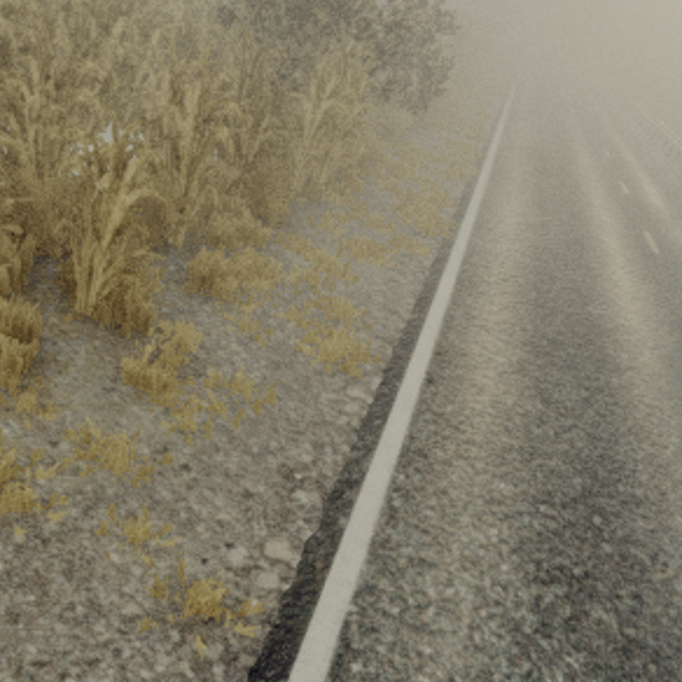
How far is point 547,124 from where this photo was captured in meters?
28.3

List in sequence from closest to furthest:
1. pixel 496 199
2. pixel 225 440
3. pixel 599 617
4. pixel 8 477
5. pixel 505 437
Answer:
pixel 8 477, pixel 599 617, pixel 225 440, pixel 505 437, pixel 496 199

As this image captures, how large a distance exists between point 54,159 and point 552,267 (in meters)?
7.23

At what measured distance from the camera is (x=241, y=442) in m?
5.30

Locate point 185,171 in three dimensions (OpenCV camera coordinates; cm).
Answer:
(-154, -159, 769)

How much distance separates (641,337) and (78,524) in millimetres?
8258

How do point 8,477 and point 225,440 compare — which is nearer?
point 8,477

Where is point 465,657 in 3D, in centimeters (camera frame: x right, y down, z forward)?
(69, 174, 390)

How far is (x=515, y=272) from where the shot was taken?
430 inches

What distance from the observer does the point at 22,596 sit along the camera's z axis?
3446mm

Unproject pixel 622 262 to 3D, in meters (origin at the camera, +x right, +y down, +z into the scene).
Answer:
(4.79, -1.21, 13.64)

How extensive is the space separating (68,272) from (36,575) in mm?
3079

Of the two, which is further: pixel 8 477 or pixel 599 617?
pixel 599 617

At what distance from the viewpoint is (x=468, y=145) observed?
63.6ft

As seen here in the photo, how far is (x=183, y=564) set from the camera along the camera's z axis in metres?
3.86

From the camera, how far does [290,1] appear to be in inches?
568

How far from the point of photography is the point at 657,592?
5074 mm

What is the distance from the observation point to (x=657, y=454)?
7.11 metres

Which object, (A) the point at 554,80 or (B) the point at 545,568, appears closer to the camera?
(B) the point at 545,568

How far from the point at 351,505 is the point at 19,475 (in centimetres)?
209

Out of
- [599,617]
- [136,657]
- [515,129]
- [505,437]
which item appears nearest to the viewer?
[136,657]

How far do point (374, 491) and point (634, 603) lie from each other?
188cm

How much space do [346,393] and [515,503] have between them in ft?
5.75
